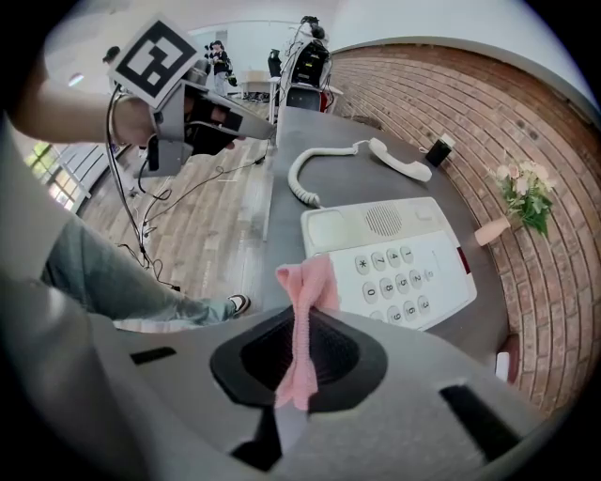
Q1. Point x=419, y=191: more than 60 cm from the lens or not? Answer yes or no.
A1. no

Q2. What distance separates the small pink cloth at pixel x=303, y=316 from the camera, in cm?
A2. 9.6

Q3. Tell me if point x=375, y=310 is nearer to the camera than 5 cm. Answer yes or no.
A3. no

Q4. Where along the depth axis is point x=344, y=165, counting from the camera, in cm?
A4. 28.2

